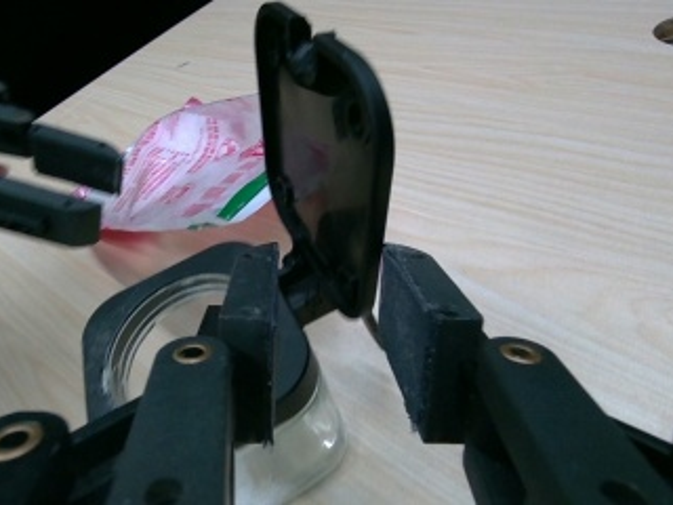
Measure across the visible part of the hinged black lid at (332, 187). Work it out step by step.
Actual span ≈ 6.7 cm
Edge pixels: (318, 34), (345, 314)
Apparent span = √((345 − 318)² + (314 − 34)²) = 281 px
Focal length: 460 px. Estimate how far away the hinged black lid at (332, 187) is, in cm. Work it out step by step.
Depth = focal length × actual span / apparent span = 460 × 6.7 / 281 = 11.0 cm
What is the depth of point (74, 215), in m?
0.172
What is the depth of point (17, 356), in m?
0.280
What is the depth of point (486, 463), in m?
0.072
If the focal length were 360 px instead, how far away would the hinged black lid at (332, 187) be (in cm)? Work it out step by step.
Depth = focal length × actual span / apparent span = 360 × 6.7 / 281 = 8.6 cm
